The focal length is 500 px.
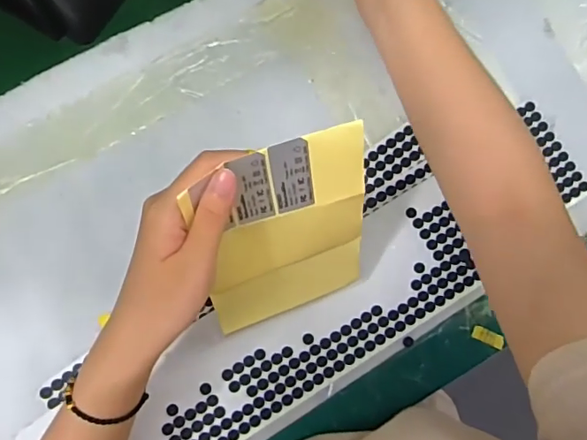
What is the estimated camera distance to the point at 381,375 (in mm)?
453

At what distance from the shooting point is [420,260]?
46.1cm

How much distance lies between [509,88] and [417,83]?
0.170 m

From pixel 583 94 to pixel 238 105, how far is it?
0.340 metres

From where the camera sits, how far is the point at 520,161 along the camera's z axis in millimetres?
347

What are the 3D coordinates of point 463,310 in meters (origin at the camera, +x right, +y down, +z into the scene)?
(0.156, 0.083, 0.465)

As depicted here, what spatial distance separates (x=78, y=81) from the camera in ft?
1.493

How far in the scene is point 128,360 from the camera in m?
0.288

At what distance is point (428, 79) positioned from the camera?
38.4cm

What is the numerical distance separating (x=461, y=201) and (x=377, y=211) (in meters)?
0.097

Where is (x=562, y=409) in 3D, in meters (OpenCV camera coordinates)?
(0.135, 0.096, 0.257)

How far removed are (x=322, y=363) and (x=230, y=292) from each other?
12.6 centimetres

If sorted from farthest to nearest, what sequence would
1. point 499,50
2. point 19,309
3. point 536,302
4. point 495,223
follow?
point 499,50, point 19,309, point 495,223, point 536,302

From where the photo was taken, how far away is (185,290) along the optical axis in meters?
0.278

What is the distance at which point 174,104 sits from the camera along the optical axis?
463 mm

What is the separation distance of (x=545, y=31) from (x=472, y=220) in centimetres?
26.2

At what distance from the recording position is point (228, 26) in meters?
0.472

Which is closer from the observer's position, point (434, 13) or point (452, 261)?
point (434, 13)

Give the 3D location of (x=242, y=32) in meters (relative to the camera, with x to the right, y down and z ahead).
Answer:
(-0.049, -0.180, 0.474)

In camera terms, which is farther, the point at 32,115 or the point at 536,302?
the point at 32,115

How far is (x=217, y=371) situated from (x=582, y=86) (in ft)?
1.461

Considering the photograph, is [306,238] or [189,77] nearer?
[306,238]

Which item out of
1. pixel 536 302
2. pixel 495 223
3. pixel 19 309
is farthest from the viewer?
pixel 19 309
